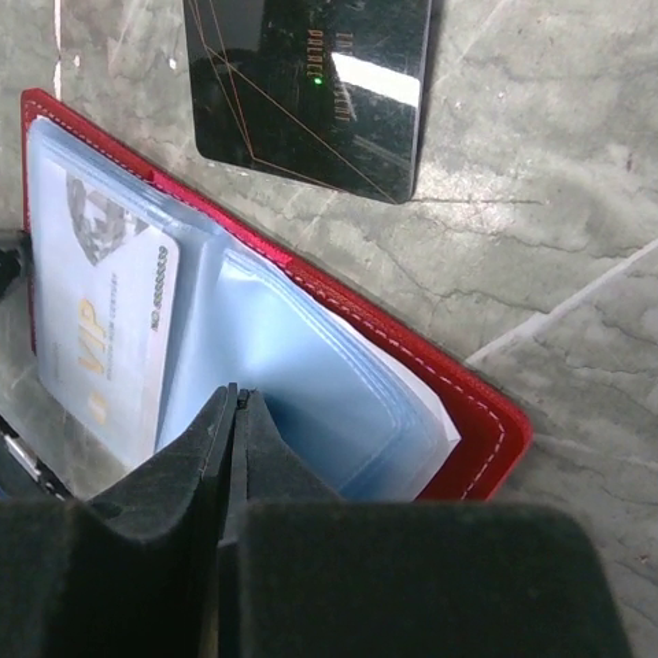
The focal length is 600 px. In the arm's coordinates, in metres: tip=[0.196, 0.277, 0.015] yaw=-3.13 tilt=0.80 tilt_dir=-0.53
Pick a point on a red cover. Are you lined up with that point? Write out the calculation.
Red cover: at (491, 421)
Where the gripper would land if lowered vertically: (259, 388)
Gap right in the picture ≈ 0.059 m
Gap up in the picture ≈ 0.019 m (as if seen from straight overhead; perspective puts the point's pixel below the landing spot)
Picture right, in the arm's axes = (cos(yaw), sin(yaw)) = (cos(-3.13), sin(-3.13)) = (-1.000, -0.012)
Picture up, in the arm's axes = (-sin(yaw), cos(yaw)) = (0.012, -1.000)
Move = gap right × picture right + gap up × picture up = 0.059 × (-1.000, -0.012) + 0.019 × (0.012, -1.000) = (-0.059, -0.020) m
New position = tip + move = (0.196, 0.277) + (-0.059, -0.020) = (0.137, 0.257) m
Distance to move = √((-0.059)² + (-0.020)²) = 0.062 m
Lined up (within 0.02 m)? 0.062 ≥ 0.02, so no
